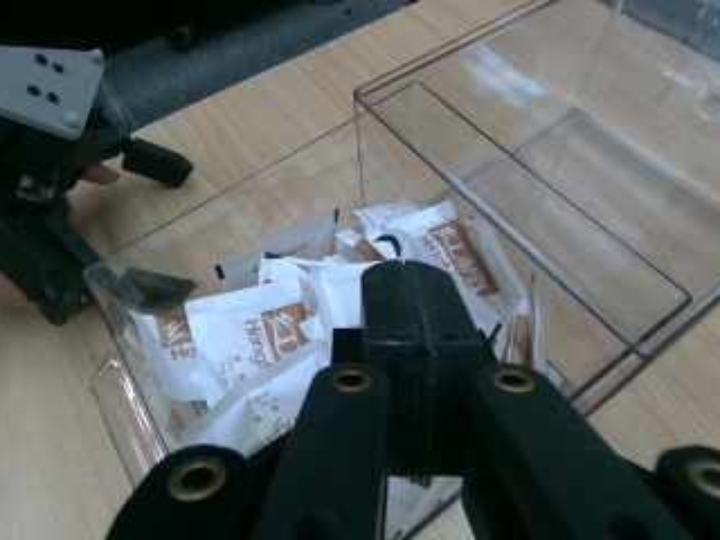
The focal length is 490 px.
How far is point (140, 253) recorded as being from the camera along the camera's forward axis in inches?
7.79

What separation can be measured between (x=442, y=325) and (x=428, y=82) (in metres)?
0.180

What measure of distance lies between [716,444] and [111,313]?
27.5cm

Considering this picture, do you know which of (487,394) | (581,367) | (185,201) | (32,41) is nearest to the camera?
(487,394)

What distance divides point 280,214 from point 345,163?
0.134 feet

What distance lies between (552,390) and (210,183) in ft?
1.023

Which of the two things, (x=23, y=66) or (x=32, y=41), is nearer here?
(x=23, y=66)

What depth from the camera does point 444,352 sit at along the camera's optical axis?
0.080 m

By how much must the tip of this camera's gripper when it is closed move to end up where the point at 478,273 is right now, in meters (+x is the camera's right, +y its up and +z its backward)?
(0.047, 0.005, -0.118)

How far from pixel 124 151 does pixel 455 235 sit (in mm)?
217

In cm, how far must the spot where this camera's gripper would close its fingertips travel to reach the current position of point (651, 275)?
10.3

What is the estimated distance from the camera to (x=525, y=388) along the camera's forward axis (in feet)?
0.232

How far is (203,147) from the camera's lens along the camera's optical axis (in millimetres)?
359

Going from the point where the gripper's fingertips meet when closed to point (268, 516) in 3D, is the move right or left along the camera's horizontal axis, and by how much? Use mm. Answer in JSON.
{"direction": "left", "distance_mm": 18}

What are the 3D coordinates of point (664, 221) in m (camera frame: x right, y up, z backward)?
(0.187, 0.030, -0.298)

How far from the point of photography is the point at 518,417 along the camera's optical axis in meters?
0.064

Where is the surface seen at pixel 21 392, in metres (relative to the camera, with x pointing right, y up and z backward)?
(-0.187, -0.068, -0.268)

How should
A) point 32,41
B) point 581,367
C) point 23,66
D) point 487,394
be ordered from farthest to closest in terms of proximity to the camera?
point 32,41, point 581,367, point 23,66, point 487,394

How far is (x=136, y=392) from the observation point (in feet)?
0.538

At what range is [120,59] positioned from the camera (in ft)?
4.508

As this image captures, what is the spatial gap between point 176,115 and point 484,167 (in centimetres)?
27.1

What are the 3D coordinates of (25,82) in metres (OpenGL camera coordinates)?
(-0.138, 0.078, -0.201)

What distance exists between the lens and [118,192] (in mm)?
342

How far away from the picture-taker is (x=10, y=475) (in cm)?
24.5

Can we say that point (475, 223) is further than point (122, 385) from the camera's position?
Yes

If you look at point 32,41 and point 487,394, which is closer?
point 487,394

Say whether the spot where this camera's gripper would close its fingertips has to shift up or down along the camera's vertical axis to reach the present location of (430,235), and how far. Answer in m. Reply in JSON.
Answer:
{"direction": "up", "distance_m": 0.023}
